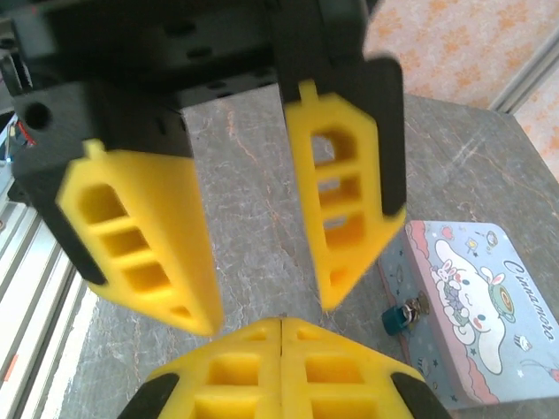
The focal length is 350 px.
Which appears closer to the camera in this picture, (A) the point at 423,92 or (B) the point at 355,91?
(B) the point at 355,91

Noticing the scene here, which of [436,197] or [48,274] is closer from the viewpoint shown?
[48,274]

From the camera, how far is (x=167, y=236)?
0.09 m

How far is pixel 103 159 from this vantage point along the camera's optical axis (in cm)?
7.7

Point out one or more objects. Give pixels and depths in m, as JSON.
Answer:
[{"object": "padlock", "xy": [394, 320], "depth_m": 0.353}]

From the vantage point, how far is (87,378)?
28.5cm

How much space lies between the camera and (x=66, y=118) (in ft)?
0.25

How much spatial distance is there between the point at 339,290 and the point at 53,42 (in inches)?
3.56

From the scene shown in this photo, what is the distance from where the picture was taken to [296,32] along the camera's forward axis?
70 millimetres

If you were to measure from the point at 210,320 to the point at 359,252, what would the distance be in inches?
1.90

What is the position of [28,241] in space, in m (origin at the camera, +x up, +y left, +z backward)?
(-0.032, 0.248, -0.341)

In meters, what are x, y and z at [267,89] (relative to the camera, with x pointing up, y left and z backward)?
(0.201, 0.020, -0.577)

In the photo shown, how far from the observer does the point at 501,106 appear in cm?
74.5

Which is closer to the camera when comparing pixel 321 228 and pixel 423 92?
pixel 321 228

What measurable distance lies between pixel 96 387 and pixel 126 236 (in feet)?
0.85

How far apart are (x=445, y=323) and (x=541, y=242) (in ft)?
1.03

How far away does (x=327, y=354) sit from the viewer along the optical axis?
7.2 cm

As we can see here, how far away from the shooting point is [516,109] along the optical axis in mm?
729
